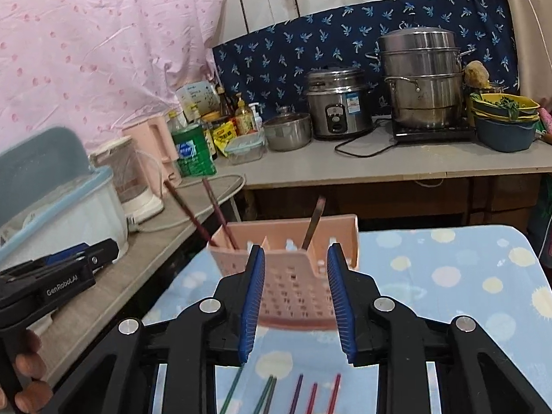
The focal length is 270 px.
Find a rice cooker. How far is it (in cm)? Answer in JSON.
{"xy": [336, 92], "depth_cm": 90.9}
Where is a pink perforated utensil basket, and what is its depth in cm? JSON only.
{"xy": [297, 301], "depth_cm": 32.7}
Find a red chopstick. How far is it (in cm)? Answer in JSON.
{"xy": [336, 386], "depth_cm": 25.4}
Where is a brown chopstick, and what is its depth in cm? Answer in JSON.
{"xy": [226, 227], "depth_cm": 37.3}
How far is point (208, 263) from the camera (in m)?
0.54
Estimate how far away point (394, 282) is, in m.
0.39
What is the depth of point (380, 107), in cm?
115.8
